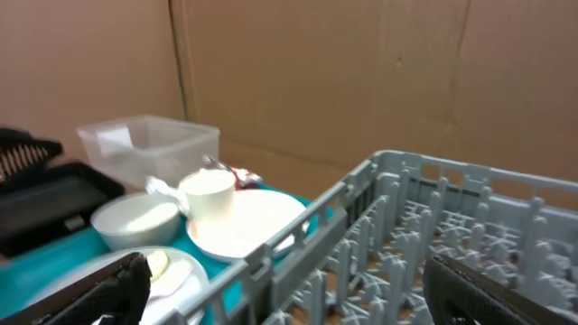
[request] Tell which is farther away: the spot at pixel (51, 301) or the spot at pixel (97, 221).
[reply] The spot at pixel (97, 221).
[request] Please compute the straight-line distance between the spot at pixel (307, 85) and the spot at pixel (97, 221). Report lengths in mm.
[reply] 514mm.
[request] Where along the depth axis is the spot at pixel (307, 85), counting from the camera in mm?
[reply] 712mm.
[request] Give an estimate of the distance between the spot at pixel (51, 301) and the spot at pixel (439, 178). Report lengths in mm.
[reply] 500mm.
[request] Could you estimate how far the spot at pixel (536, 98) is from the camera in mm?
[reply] 461mm.
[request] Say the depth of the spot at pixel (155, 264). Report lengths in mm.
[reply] 373mm.
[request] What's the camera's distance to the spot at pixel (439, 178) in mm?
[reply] 466mm.
